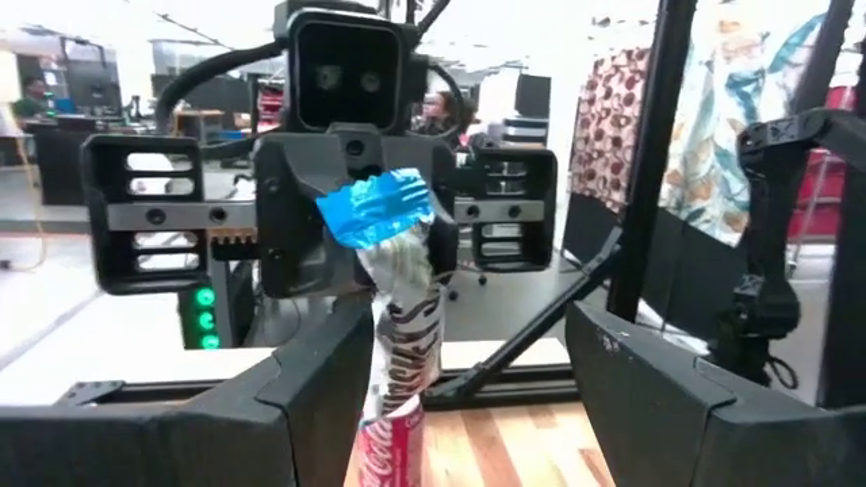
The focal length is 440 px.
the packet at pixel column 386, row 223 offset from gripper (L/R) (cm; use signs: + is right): -2.0
